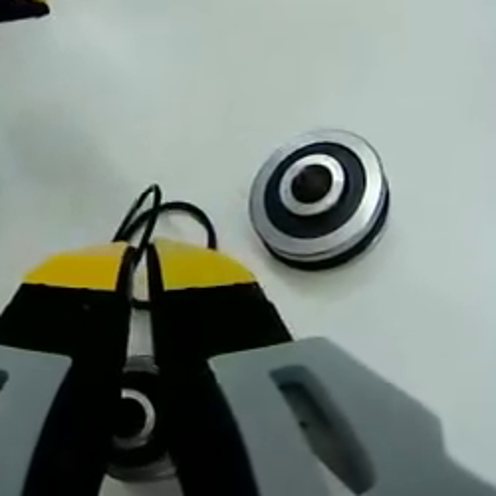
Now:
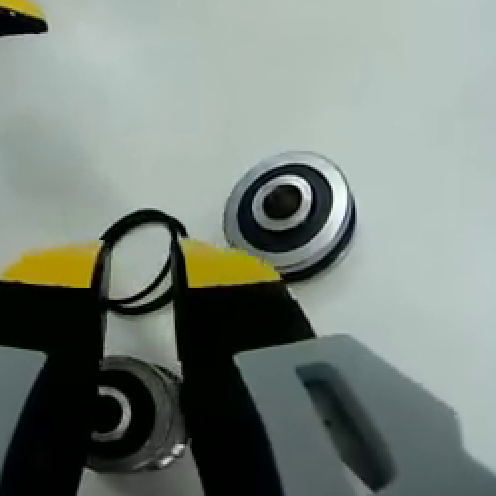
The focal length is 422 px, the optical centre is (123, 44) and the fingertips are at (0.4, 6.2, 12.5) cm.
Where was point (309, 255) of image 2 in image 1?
[343, 239]
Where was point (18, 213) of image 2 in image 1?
[29, 206]
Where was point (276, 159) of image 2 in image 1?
[304, 138]
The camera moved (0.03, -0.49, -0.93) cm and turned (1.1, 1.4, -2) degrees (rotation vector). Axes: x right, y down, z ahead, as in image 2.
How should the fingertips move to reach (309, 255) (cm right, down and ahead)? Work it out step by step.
Match in image 1: (343, 239)
Lens distortion: too large to triangulate
Estimated depth ≈ 10.2 cm
Right of the camera ≈ 5.4 cm
Down from the camera ≈ 6.1 cm
Offset = (right, down, depth) − fingertips = (5.4, 6.1, 10.2) − (0.4, 6.2, 12.5) = (5.0, -0.1, -2.3) cm
Between the fingers? maybe
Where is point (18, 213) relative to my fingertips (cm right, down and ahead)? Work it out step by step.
Match in image 1: (29, 206)
Lens distortion: too large to triangulate
Estimated depth ≈ 21.5 cm
Right of the camera ≈ -5.8 cm
Down from the camera ≈ 9.4 cm
Offset = (right, down, depth) − fingertips = (-5.8, 9.4, 21.5) − (0.4, 6.2, 12.5) = (-6.2, 3.2, 9.0) cm
Between the fingers? no
